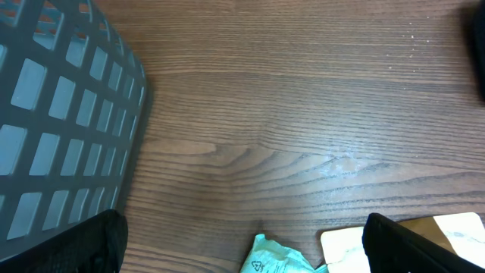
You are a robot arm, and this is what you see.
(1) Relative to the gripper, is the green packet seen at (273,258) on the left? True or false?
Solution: false
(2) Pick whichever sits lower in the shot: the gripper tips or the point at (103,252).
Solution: the point at (103,252)
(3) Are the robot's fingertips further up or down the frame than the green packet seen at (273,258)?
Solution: up
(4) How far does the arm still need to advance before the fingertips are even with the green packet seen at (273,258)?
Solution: around 3.5 in
